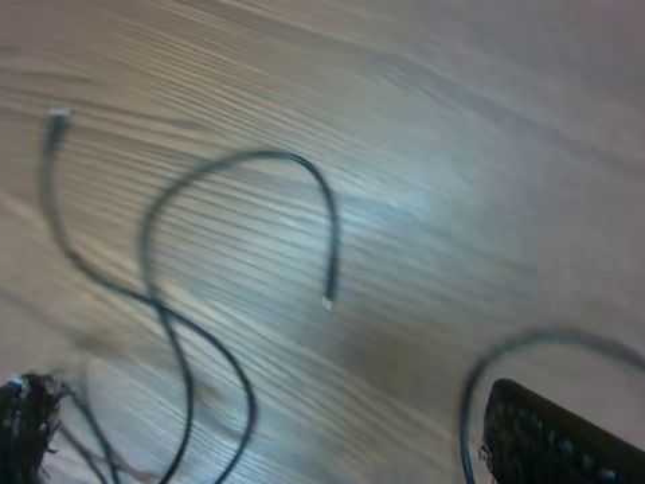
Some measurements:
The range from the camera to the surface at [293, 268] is 32.1 cm.
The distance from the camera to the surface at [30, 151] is 34.1 cm.
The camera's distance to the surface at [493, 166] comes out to 31.1 cm.
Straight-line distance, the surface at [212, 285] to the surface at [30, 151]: 19.7 cm.
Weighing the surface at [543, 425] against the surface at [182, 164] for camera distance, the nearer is the surface at [543, 425].
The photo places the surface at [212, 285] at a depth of 32.6 cm.
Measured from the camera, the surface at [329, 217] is 32.0 cm away.
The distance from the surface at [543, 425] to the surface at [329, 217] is 24.8 cm.
